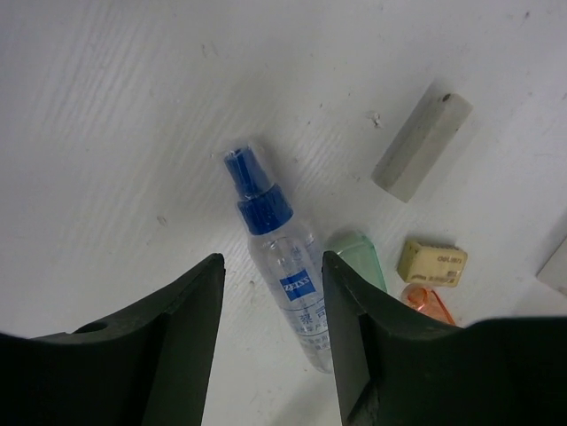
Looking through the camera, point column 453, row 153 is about 18.7 centimetres away.
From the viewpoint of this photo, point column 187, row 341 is 9.4 centimetres away.
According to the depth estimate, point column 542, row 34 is 17.2 centimetres from the camera.
